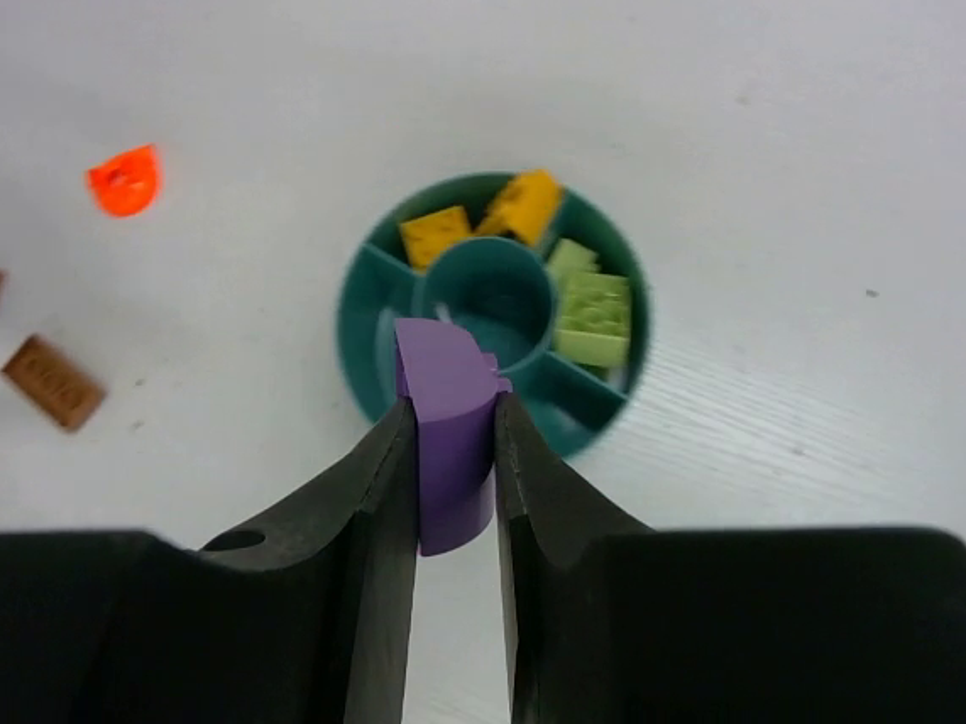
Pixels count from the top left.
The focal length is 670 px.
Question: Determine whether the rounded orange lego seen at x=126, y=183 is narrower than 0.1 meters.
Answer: yes

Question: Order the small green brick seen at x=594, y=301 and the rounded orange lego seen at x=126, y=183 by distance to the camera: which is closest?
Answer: the small green brick

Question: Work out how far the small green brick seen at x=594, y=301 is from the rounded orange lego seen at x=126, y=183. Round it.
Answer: 33 centimeters

